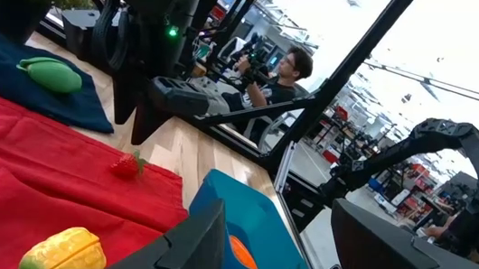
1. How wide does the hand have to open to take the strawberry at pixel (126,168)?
3.8 cm
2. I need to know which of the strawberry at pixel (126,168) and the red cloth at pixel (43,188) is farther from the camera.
the strawberry
